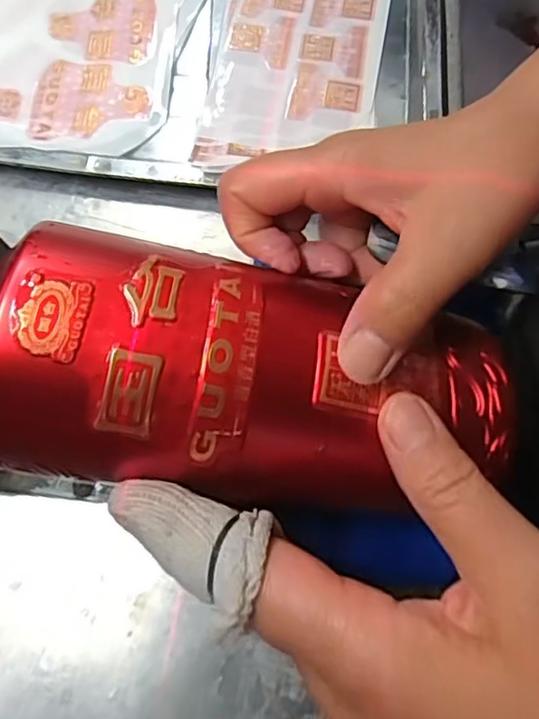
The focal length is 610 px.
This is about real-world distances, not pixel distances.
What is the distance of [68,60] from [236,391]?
0.295 m

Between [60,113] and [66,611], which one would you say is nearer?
[66,611]

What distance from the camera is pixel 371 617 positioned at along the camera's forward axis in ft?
0.642

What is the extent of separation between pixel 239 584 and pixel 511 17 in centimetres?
140.9

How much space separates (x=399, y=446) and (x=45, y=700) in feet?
0.640

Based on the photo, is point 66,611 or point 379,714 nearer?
point 379,714

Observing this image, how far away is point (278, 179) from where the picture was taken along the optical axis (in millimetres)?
213

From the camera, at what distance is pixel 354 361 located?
0.677 ft

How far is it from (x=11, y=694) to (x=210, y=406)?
0.586ft

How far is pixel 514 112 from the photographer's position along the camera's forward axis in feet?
0.694

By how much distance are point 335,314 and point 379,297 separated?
31 mm

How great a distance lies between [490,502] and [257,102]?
10.50 inches

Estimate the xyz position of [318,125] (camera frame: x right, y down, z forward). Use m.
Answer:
(0.031, -0.147, 0.357)

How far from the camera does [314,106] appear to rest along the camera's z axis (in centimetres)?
35.6

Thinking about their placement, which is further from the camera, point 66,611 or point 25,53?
point 25,53

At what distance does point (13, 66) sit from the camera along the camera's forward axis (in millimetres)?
368

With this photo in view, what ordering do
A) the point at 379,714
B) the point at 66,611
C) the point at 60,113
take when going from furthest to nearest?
the point at 60,113, the point at 66,611, the point at 379,714

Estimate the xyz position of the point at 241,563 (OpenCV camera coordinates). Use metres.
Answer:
(-0.008, 0.049, 0.198)

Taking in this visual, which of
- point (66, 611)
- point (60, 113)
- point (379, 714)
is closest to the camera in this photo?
point (379, 714)

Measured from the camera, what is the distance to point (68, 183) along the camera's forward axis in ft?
1.164

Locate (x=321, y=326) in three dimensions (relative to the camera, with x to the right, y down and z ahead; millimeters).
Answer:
(18, -16, 226)

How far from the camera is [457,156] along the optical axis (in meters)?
0.203

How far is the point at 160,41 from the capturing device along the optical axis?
0.374 metres
